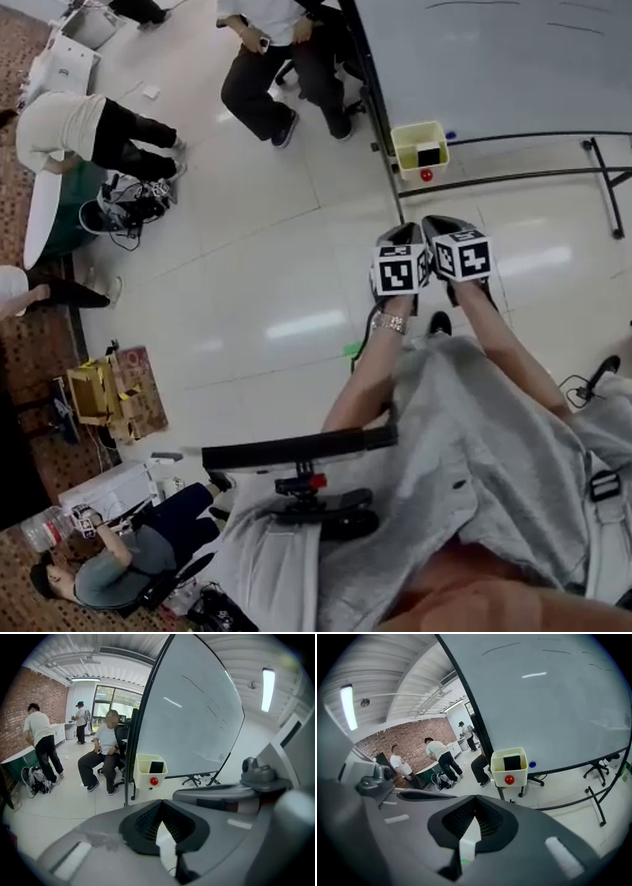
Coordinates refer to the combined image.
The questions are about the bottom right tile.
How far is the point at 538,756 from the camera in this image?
252 millimetres

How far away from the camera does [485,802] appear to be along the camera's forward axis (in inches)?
3.13

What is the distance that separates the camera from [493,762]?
0.885 ft

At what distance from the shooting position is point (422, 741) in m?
3.305

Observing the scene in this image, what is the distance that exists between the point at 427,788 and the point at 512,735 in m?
3.143

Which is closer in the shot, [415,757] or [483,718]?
[483,718]

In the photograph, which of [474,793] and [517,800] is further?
[474,793]

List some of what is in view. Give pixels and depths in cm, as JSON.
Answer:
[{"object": "blue magnet", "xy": [532, 765], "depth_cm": 27.8}]

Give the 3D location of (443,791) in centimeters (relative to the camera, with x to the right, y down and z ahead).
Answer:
(-83.2, 88.2, 180.2)

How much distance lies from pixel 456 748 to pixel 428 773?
184.5cm

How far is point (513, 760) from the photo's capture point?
216 millimetres

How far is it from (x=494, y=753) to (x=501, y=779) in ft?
0.372

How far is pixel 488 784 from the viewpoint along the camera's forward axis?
52.06 inches

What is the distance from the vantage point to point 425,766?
3.334m

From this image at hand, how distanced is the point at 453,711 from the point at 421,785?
13.862ft

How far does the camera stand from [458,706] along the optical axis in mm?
3619

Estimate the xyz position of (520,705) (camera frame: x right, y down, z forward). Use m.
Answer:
(0.148, -0.171, 0.189)

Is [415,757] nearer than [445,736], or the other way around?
[415,757]
